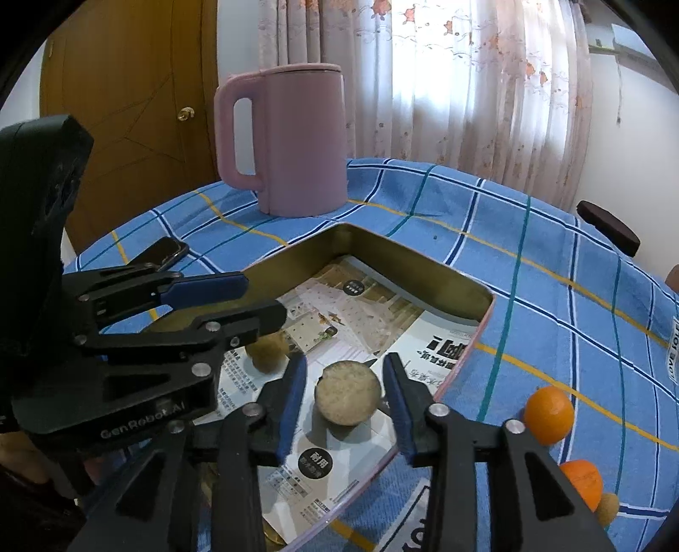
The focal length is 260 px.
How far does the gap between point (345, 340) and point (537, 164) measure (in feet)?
6.12

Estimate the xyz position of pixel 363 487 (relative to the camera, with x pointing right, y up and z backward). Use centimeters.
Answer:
(0.8, -7.4, -7.9)

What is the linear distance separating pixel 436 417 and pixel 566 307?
0.811ft

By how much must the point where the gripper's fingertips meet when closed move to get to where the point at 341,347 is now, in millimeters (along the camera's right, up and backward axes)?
(-2, -2, -51)

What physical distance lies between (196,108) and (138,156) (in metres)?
0.27

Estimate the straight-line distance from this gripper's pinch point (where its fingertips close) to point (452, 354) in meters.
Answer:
0.08

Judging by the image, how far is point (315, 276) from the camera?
9.40 inches

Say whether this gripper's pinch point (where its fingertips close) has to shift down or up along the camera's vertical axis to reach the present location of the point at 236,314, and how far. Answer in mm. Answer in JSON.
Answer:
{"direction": "up", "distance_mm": 26}

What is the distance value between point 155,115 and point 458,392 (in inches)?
43.30

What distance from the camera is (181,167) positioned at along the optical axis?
2.497ft

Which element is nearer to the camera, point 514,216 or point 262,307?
point 262,307

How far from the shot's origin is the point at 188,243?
293mm

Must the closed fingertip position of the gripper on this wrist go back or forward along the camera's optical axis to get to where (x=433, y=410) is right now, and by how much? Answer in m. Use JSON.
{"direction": "back", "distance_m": 0.055}

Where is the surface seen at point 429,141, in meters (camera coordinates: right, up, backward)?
(0.392, 0.677, -0.979)

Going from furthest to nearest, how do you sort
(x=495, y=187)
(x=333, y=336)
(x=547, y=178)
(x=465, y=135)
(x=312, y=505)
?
(x=547, y=178) → (x=465, y=135) → (x=495, y=187) → (x=333, y=336) → (x=312, y=505)

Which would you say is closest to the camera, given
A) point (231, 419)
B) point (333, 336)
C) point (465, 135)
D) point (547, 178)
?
point (231, 419)

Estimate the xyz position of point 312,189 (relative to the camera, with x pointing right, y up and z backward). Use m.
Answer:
(-0.039, 0.137, -0.328)

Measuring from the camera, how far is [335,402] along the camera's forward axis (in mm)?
117

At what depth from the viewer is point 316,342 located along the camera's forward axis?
0.602ft

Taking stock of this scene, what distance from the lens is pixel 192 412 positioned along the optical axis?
0.07m

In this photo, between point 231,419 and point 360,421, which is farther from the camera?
point 360,421

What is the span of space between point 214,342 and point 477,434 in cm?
10.2

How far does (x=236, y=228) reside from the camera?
32.1 centimetres

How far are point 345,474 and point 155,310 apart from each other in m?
0.22

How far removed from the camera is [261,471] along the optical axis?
0.372ft

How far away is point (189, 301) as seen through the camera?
0.13 meters

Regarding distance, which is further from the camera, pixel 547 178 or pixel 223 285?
pixel 547 178
